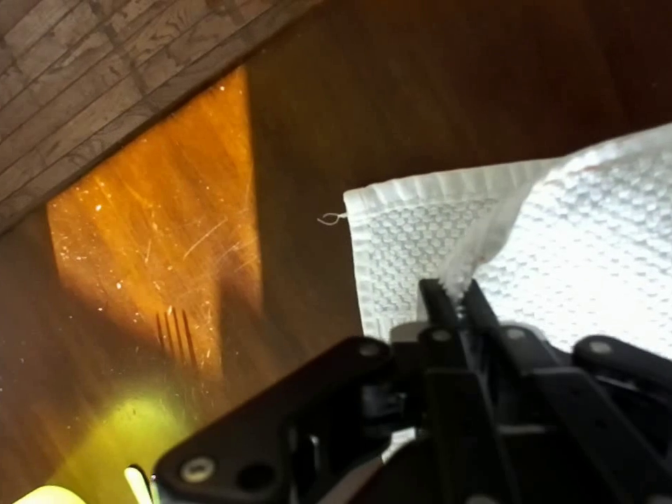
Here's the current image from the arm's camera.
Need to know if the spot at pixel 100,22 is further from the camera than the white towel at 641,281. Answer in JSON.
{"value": true}

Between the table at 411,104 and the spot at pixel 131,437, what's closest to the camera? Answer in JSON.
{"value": "table at 411,104"}

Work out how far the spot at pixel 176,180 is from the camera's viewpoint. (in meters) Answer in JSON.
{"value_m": 0.246}

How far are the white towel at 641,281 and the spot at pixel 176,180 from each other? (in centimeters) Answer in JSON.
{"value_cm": 20.1}

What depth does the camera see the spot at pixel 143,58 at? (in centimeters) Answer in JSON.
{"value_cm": 111.4}

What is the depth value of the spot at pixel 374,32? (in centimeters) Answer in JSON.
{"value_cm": 19.6}

